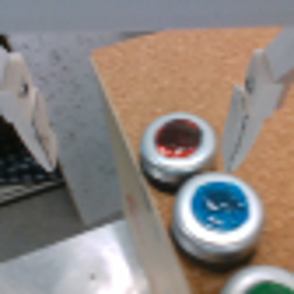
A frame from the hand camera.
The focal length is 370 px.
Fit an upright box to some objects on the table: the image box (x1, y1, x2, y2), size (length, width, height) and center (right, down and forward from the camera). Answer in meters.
- blue silver round button: [172, 172, 262, 262], [0.064, 0.062, 0.042], [0.053, 0.059, 0.285] m
- blue silver round button: [140, 112, 217, 186], [0.067, 0.060, 0.040], [0.029, 0.007, 0.331] m

